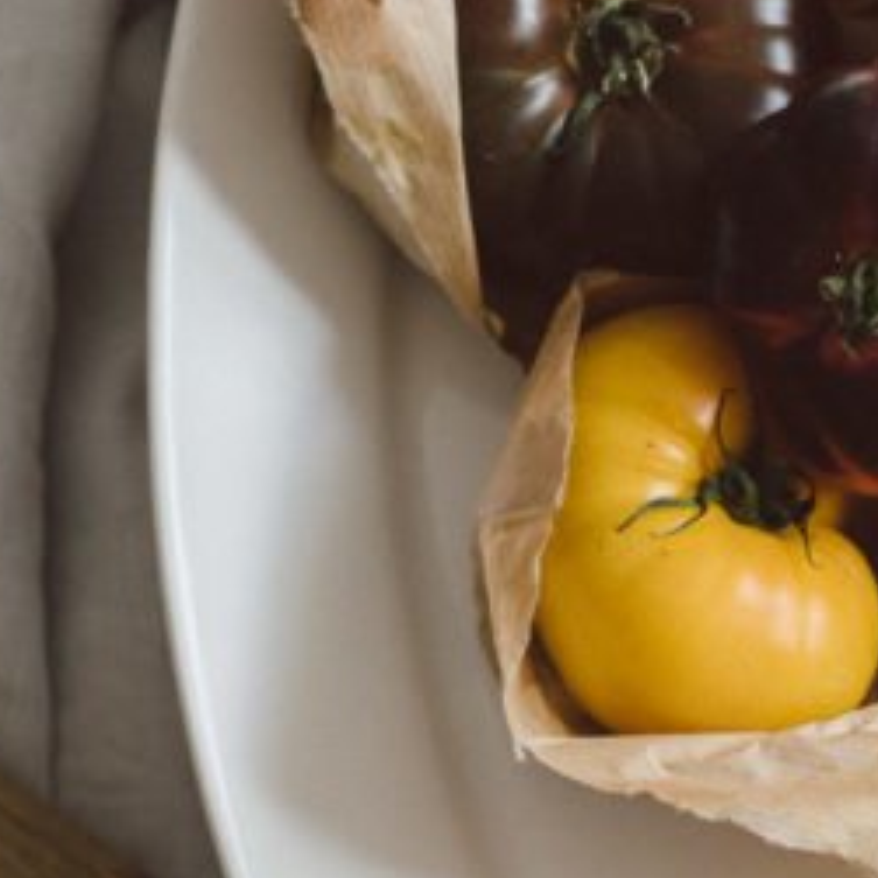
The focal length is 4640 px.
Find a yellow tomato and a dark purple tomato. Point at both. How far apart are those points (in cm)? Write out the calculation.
Yellow tomato: at (697, 547), depth ≈ 78.7 cm
Dark purple tomato: at (613, 64), depth ≈ 80.8 cm
Difference in the image plane ≈ 8.5 cm
Depth difference = 80.8 - 78.7 = 2.1 cm
Distance = √(difference in the image plane² + depth difference²) = √(8.5² + 2.1²) = 8.8 cm
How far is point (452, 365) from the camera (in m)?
0.844
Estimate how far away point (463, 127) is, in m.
0.810
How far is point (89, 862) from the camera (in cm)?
86.1
